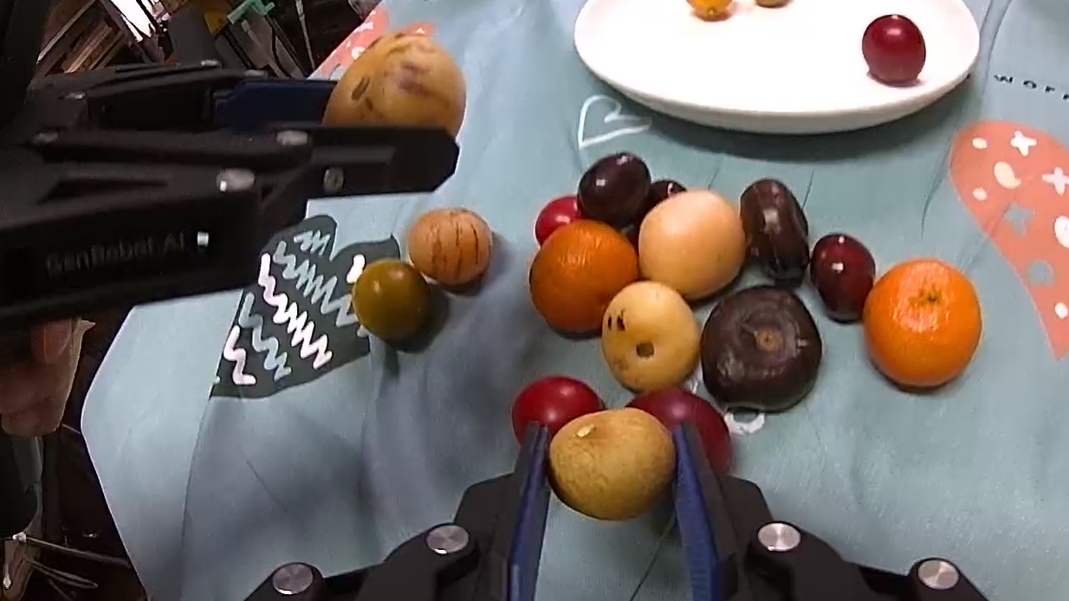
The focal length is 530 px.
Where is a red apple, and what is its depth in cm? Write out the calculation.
Location: (672, 403)
Endpoints: (652, 391), (732, 451)
Span in the image = √((732 - 652)² + (451 - 391)²) = 100 px
Actual span ≈ 3.2 cm
Depth = focal length · actual span / span in the image = 530 · 3.2 / 100 = 17.0 cm
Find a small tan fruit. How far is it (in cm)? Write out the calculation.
Location: (614, 458)
Endpoints: (550, 471), (675, 458)
Span in the image = √((675 - 550)² + (471 - 458)²) = 126 px
Actual span ≈ 2.6 cm
Depth = focal length · actual span / span in the image = 530 · 2.6 / 126 = 10.9 cm
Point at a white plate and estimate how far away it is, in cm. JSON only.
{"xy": [787, 67], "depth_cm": 28.1}
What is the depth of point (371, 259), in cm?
28.2
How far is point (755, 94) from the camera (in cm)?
27.4
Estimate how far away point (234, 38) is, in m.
1.86
